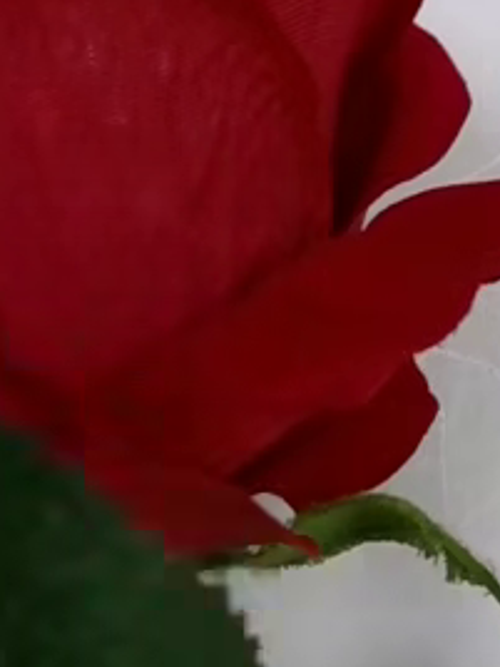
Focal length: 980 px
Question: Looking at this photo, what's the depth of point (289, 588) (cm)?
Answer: 13.2

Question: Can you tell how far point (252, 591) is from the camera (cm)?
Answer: 13.1

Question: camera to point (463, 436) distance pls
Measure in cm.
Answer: 13.4

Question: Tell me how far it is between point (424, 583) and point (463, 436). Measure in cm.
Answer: 2.0

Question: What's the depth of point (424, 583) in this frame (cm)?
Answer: 13.3

